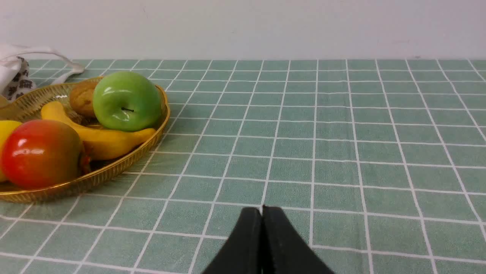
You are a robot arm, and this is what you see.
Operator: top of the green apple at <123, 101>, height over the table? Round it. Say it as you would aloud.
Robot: Eight centimetres
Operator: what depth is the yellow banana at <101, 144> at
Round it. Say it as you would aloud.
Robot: Thirty-nine centimetres
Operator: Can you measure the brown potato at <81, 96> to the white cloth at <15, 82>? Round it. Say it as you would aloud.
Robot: Thirteen centimetres
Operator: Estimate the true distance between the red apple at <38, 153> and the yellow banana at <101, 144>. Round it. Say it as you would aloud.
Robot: Seven centimetres
